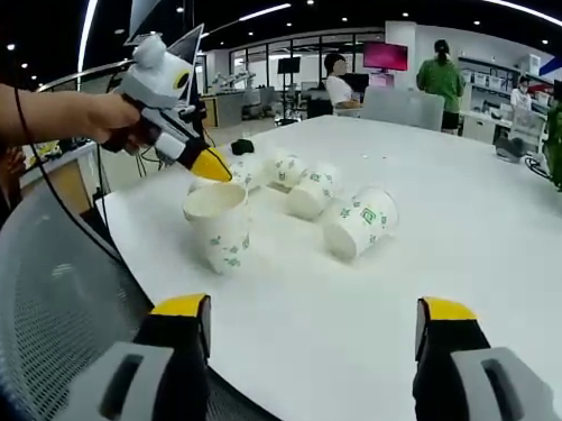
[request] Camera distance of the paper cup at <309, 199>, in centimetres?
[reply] 33.7 centimetres
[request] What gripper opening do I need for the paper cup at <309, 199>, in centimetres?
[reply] 5.3 centimetres
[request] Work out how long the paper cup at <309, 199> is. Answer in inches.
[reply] 3.8 inches
